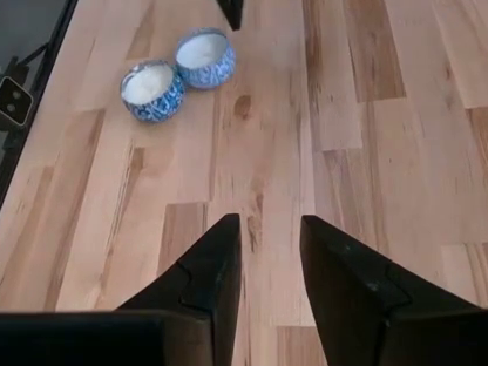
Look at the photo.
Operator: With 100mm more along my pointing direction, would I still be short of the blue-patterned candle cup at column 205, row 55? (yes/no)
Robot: Yes
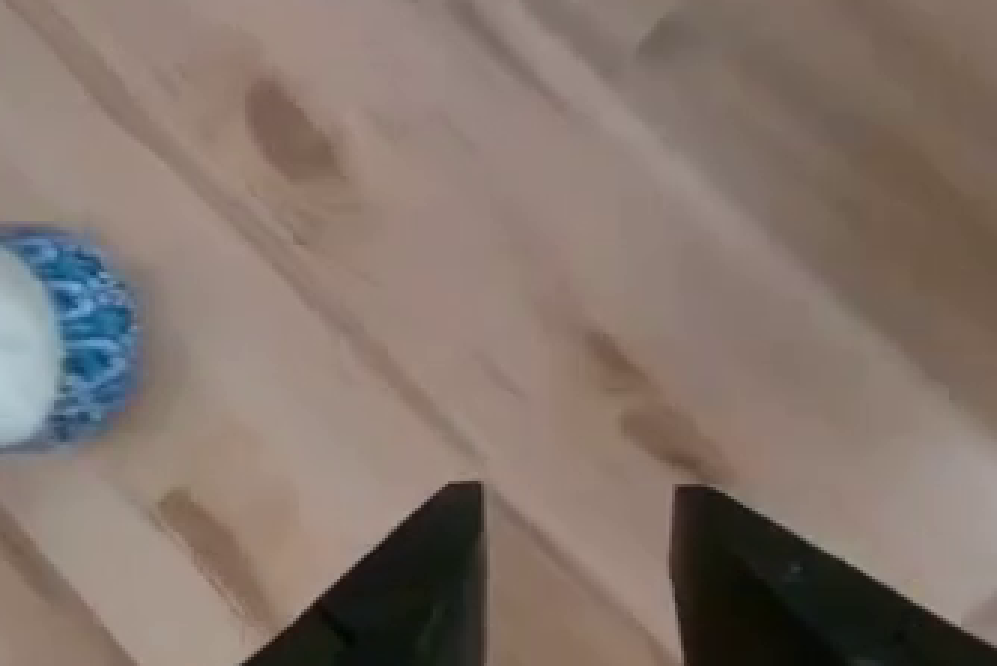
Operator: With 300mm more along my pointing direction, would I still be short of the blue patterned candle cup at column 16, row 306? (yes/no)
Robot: No
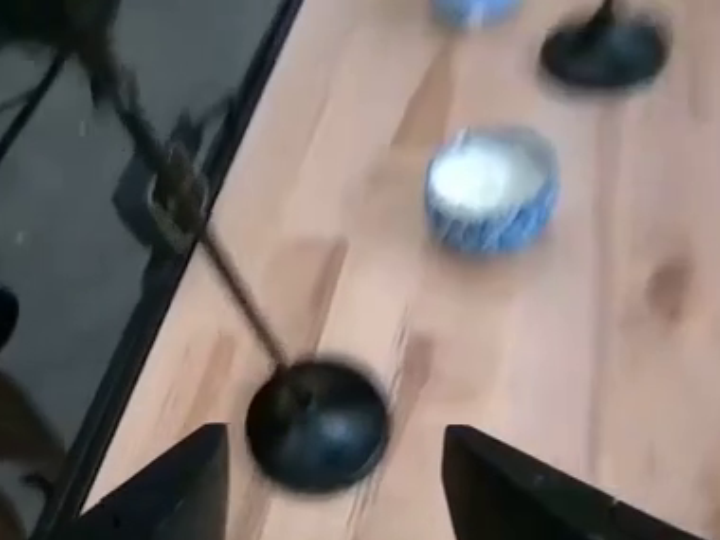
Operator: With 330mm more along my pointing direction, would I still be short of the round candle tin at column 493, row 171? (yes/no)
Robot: No
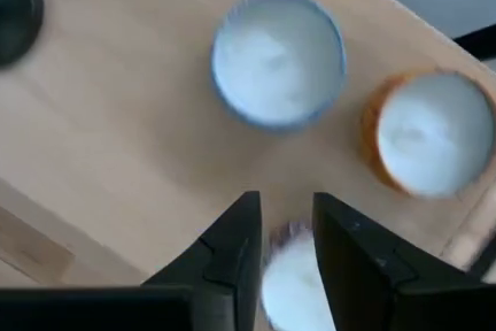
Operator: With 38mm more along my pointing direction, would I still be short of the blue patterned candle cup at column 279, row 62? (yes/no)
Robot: Yes
